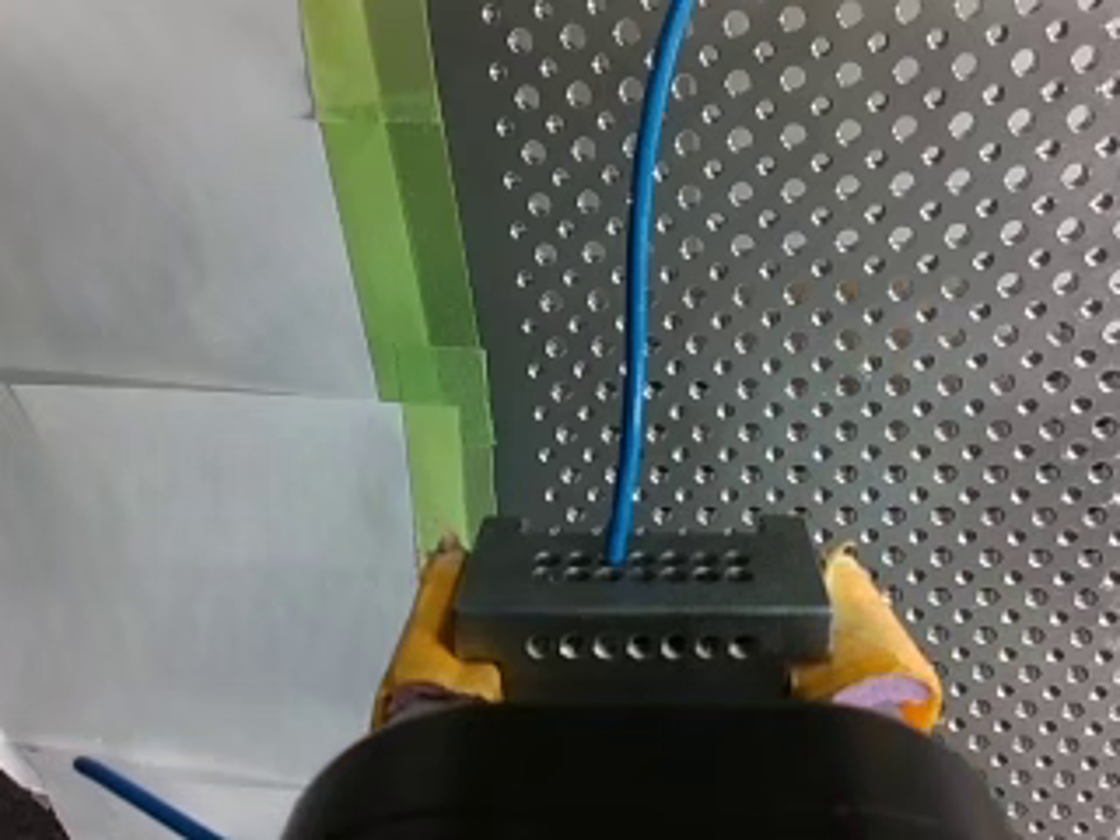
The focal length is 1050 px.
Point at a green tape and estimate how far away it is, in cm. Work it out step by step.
Location: (404, 264)
Edge pixels: (356, 277), (463, 259)
Span in pixels = √((463 − 356)² + (277 − 259)²) = 109 px
Real span ≈ 4.7 cm
Distance = focal length × real span / span in pixels = 1050 × 4.7 / 109 = 45.3 cm
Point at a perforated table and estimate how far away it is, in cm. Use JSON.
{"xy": [1065, 351], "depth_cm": 41.2}
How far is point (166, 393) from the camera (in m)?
0.488
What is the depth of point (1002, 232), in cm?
40.0
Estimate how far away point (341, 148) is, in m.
0.421
